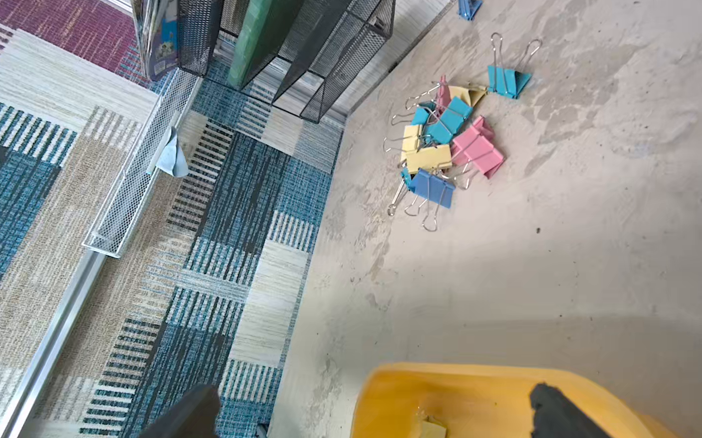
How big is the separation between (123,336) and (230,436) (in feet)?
0.942

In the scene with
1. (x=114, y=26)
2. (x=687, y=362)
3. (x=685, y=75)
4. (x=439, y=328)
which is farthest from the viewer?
(x=114, y=26)

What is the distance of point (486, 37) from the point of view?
42.7 centimetres

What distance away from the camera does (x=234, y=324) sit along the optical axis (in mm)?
765

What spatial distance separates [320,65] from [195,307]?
56.3 cm

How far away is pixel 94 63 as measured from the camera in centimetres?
73.1

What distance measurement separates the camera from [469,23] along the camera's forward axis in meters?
0.478

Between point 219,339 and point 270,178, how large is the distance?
36.0 cm

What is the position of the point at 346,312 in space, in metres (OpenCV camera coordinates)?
(-0.006, 0.139, 0.541)

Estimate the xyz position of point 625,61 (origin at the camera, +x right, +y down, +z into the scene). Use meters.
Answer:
(0.212, -0.113, 0.244)

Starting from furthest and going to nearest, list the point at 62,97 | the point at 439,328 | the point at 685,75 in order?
the point at 62,97, the point at 439,328, the point at 685,75

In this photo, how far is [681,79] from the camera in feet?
0.674

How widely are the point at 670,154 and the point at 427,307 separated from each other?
0.240m

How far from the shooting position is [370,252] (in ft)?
1.739

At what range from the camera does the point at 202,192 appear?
0.779 metres

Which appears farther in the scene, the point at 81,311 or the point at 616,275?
the point at 81,311

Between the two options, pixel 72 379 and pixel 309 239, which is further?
pixel 309 239

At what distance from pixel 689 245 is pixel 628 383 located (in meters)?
0.081

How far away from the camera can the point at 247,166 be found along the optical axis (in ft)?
2.728

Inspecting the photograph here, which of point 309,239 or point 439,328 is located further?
point 309,239

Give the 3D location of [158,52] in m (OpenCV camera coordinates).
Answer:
(-0.331, -0.270, 0.606)

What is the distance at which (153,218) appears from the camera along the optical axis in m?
0.732

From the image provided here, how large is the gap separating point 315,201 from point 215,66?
0.377 m
